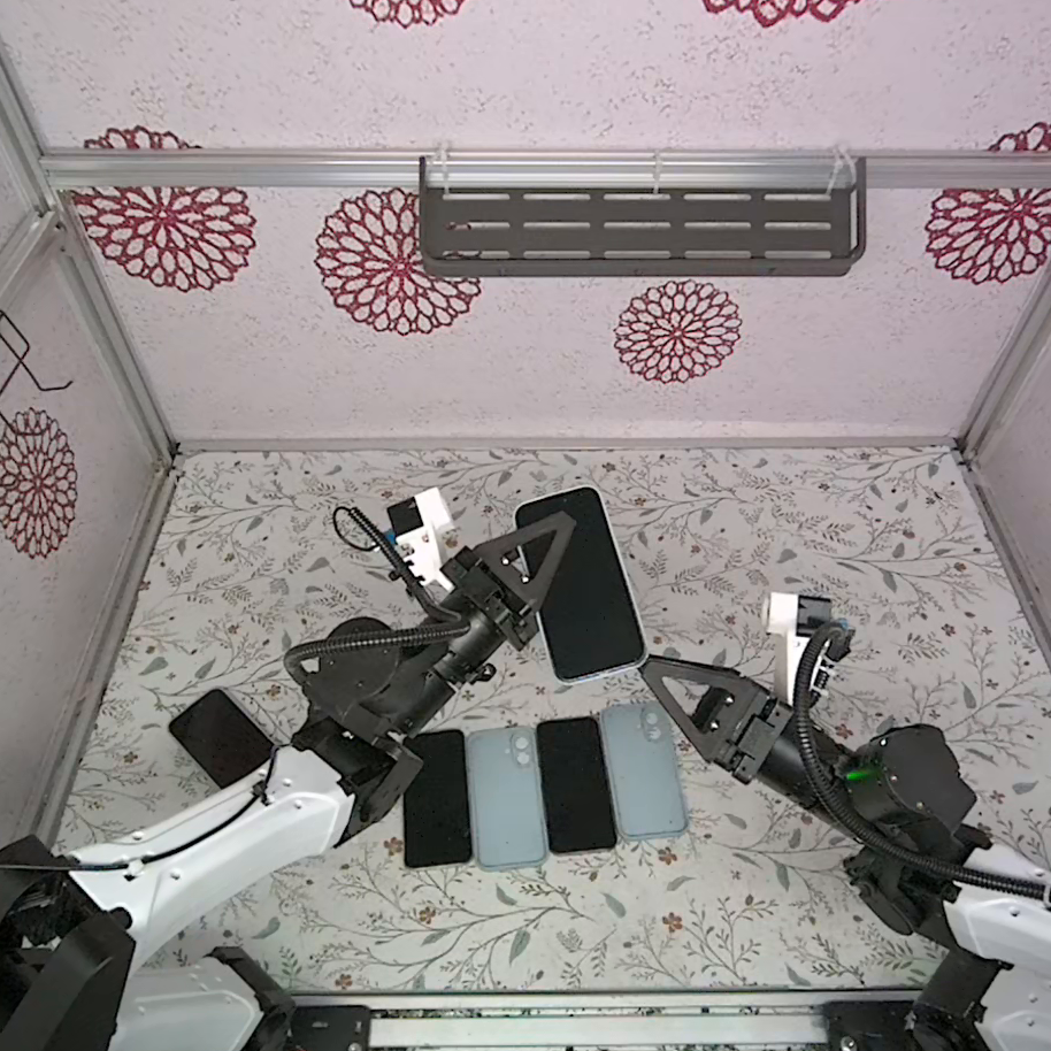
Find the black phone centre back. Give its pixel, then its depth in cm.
(580, 807), 88.9 cm
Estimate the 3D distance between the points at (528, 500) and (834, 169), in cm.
54.4
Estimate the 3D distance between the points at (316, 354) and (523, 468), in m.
0.322
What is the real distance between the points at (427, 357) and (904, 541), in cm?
68.4
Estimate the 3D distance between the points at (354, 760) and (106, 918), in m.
0.200
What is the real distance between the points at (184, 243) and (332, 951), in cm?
80.5
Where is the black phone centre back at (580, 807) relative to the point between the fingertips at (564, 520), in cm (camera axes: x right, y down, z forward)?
2.4, 29.7, 20.9
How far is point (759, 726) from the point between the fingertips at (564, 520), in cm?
21.3
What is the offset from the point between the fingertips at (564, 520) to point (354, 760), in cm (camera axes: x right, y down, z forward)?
-15.1, 17.2, -7.2
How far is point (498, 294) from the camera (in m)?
1.099
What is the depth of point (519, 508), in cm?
68.0
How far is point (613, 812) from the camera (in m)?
0.891
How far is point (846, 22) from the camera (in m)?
0.844
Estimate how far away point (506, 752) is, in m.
0.941
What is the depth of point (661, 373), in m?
1.202
